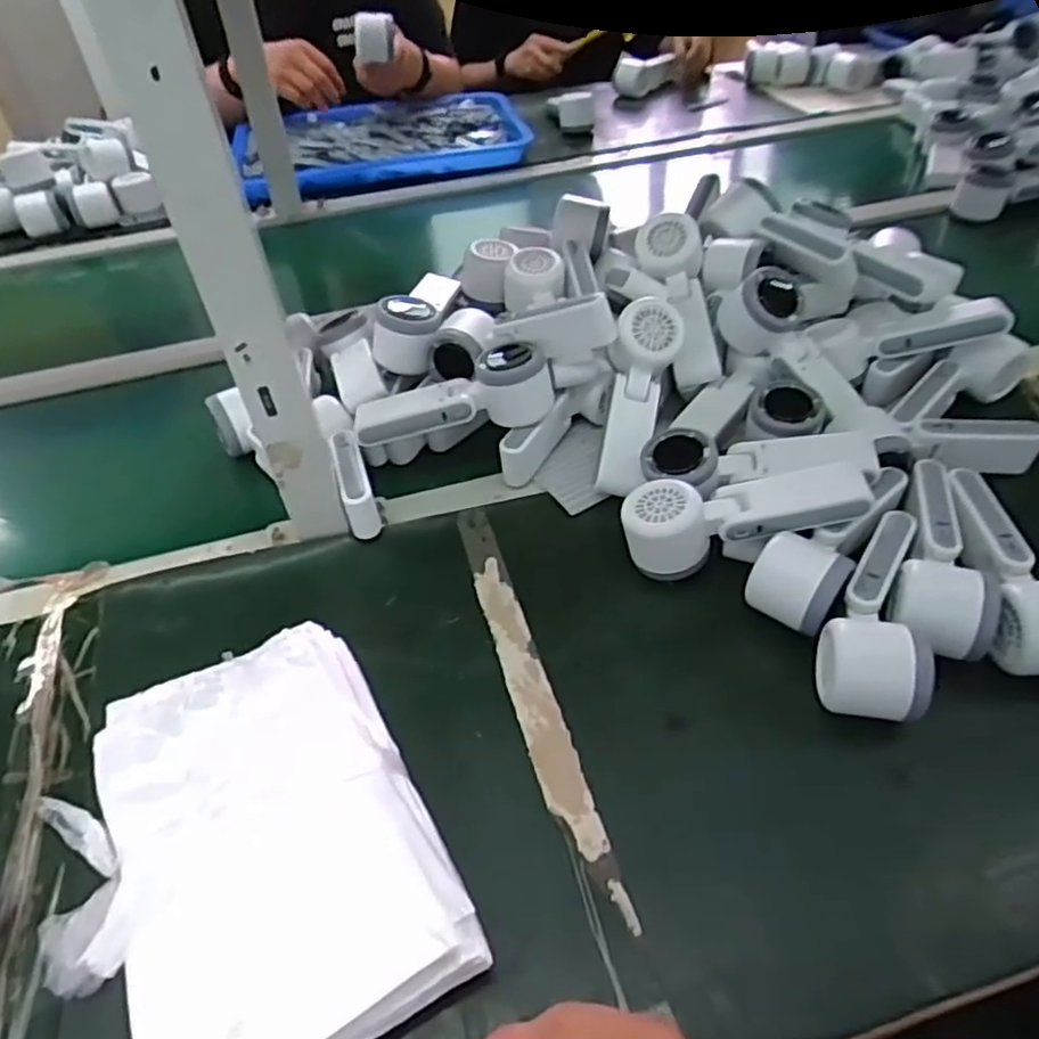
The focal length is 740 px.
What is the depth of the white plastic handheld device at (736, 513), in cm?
53.1
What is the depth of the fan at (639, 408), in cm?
61.1
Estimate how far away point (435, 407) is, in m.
0.587
